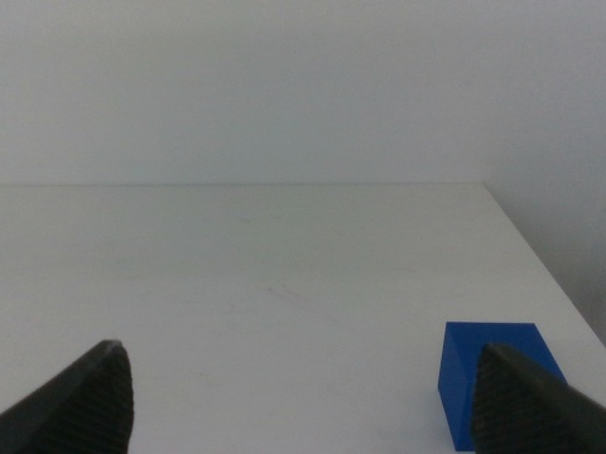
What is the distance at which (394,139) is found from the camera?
2.062ft

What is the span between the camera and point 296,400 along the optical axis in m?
0.35

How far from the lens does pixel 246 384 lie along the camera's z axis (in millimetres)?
363

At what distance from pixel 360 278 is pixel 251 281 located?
90 millimetres

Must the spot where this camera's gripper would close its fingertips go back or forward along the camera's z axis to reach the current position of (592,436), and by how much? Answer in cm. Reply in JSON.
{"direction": "back", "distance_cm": 3.7}

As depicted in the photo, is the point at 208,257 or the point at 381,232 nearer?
the point at 208,257

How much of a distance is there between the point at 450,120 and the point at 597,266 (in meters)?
0.25

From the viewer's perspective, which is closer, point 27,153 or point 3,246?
point 3,246

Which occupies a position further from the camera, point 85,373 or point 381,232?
point 381,232

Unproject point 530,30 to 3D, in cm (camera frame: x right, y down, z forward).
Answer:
(22.8, -19.7, 58.7)

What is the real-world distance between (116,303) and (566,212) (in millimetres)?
509

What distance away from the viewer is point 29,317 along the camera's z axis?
41.8 cm

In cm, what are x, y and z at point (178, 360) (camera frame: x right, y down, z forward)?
(-8.4, 9.0, 38.1)

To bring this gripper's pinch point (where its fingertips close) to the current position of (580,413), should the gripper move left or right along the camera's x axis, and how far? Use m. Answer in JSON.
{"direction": "right", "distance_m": 0.041}

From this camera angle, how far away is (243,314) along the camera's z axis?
0.43 metres

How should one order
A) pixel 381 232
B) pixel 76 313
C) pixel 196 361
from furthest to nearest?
pixel 381 232, pixel 76 313, pixel 196 361

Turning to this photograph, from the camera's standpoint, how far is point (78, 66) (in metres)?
0.58

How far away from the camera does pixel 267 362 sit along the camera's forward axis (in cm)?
38.1

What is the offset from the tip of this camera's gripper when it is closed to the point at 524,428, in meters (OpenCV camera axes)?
(0.036, 0.002, -0.021)

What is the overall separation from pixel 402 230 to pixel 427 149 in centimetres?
12.8

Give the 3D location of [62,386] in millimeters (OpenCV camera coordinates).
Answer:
(-39, 26, 92)

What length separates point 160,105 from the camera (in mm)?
603

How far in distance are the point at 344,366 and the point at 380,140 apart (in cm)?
31.6

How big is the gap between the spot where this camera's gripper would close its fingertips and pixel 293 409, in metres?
0.24

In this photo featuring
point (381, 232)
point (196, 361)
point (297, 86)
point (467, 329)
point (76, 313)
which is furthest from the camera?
point (297, 86)

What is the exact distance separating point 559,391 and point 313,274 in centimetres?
38.6

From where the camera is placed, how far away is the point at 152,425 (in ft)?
1.08
